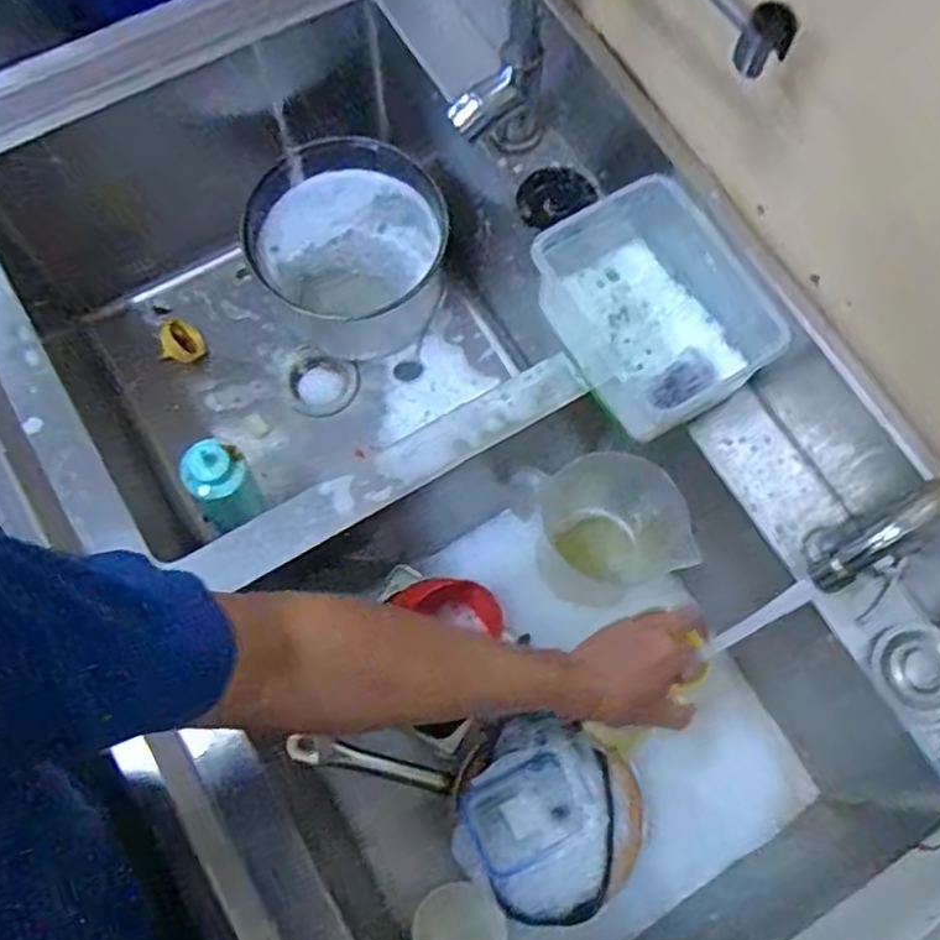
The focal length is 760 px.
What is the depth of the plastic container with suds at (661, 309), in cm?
72.2
